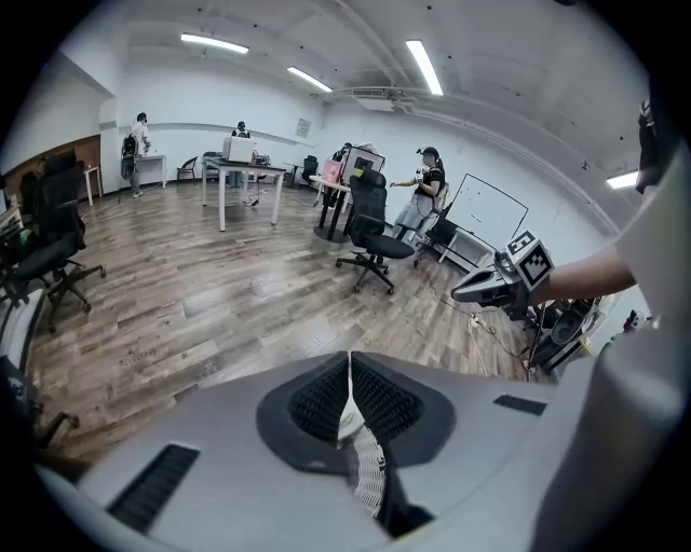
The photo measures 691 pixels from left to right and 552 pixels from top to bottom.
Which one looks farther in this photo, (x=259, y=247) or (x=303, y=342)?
(x=259, y=247)

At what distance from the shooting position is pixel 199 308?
2.629 feet

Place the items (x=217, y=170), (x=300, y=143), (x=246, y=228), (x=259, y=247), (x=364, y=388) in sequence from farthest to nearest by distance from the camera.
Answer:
(x=300, y=143), (x=217, y=170), (x=246, y=228), (x=259, y=247), (x=364, y=388)

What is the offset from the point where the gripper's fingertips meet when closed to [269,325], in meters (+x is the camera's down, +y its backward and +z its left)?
(0.250, -0.809, 0.475)

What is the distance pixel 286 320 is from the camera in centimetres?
98.6

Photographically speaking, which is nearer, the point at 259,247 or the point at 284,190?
the point at 259,247

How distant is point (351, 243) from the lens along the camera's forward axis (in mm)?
2351

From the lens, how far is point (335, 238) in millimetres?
2262

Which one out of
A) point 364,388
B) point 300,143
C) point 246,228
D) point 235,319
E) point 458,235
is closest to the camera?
point 364,388

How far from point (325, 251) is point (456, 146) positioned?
11.891 feet

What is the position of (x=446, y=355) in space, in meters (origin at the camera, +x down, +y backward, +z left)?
(0.657, -1.132, -0.829)

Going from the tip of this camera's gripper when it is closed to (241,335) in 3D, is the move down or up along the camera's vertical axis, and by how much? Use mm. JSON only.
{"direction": "down", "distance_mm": 288}

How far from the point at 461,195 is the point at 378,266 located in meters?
2.090

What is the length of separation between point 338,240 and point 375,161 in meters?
1.128

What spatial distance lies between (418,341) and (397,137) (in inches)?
172.37

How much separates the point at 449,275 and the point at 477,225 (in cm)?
99.0

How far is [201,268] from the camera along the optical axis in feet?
3.438

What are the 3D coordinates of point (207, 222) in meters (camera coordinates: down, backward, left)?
(-0.659, -1.598, 1.702)

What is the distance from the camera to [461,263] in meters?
3.144

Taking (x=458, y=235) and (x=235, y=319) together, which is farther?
(x=458, y=235)

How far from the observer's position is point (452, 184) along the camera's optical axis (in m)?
2.787

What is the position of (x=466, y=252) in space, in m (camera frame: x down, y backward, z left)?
(-0.451, -2.734, -2.378)

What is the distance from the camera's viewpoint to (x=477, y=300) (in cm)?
25.4

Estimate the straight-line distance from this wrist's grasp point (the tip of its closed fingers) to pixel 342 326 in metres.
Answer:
1.031

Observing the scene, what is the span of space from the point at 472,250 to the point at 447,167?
184.8 cm

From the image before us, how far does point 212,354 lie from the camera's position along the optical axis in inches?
25.50

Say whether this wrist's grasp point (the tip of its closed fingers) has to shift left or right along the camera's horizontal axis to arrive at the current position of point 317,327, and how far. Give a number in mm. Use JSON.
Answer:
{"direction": "left", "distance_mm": 189}
